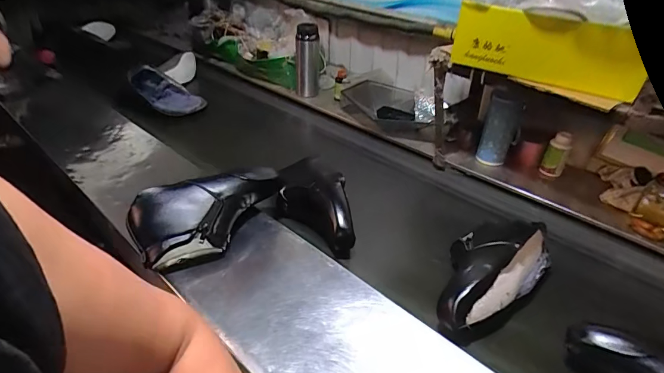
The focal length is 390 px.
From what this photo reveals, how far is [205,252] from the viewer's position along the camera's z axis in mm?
660

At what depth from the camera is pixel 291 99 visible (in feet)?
4.374

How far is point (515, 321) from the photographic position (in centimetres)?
64.0

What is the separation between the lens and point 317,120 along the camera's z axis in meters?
1.228

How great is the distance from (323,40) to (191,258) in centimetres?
100.7

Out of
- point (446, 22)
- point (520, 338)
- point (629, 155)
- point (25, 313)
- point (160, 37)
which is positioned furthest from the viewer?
point (160, 37)

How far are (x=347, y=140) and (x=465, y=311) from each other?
2.083 ft

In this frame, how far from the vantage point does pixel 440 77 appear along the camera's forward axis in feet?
2.985

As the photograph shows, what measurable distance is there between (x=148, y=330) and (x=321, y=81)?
1.250 meters

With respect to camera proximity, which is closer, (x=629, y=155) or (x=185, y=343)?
(x=185, y=343)

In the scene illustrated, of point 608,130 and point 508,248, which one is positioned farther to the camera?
point 608,130

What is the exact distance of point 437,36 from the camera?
1127mm

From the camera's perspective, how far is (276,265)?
67.5 centimetres

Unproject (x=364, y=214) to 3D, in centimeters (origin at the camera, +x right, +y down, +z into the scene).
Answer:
(6.8, 5.9, 81.1)

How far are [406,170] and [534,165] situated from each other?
326 millimetres

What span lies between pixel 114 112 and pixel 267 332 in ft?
2.880

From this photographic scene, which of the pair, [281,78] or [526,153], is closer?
[526,153]

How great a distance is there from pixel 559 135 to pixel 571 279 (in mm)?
386

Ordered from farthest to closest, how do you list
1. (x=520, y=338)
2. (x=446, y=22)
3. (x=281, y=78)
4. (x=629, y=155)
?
(x=281, y=78) > (x=446, y=22) > (x=629, y=155) > (x=520, y=338)

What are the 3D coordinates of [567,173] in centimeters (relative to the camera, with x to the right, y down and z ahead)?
(61.4, -3.5, 101.3)

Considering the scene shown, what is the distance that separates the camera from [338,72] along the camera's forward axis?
1306mm

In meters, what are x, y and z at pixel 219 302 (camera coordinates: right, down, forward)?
(-0.176, 0.182, 0.611)

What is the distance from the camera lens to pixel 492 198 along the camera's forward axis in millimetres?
897
